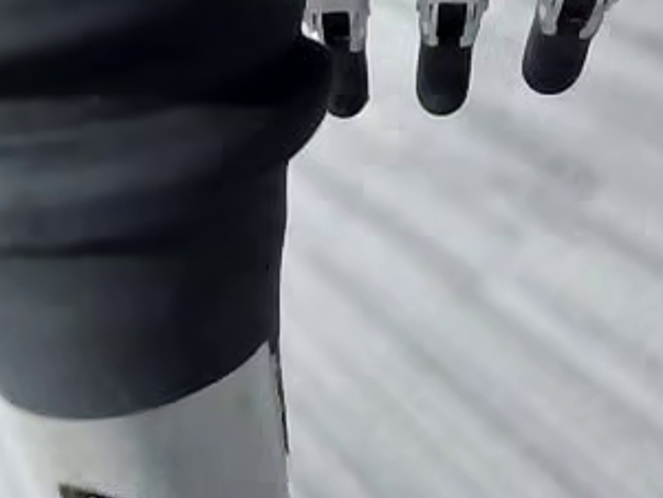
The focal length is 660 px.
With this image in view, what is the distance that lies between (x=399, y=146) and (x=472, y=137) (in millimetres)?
94

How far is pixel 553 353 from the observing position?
62.3 centimetres

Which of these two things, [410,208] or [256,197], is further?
[410,208]

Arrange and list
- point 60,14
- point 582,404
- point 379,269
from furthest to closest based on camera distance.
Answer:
point 379,269 > point 582,404 > point 60,14

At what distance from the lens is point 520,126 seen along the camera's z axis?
71.7cm

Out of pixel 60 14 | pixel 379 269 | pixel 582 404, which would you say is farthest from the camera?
pixel 379 269

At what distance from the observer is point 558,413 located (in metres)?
0.606

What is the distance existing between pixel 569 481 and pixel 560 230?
0.236m

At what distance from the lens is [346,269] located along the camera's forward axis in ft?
2.575

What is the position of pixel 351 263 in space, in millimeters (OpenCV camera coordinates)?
(25, 16, 784)

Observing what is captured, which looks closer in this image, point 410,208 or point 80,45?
point 80,45

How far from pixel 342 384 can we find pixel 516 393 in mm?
197

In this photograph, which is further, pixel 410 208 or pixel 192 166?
pixel 410 208

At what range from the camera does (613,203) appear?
2.093 ft

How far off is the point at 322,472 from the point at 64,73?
2.363 ft

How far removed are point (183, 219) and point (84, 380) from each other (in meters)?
0.015

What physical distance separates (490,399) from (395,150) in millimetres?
318

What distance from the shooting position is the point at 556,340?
62.6cm

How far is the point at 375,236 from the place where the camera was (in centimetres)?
77.7

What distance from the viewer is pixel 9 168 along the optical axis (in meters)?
0.045

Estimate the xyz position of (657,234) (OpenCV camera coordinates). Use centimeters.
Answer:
(30.3, -1.4, 60.7)

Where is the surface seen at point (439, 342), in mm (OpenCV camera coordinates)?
(114, 97, 692)

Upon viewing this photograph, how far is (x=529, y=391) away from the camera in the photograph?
62.5 cm
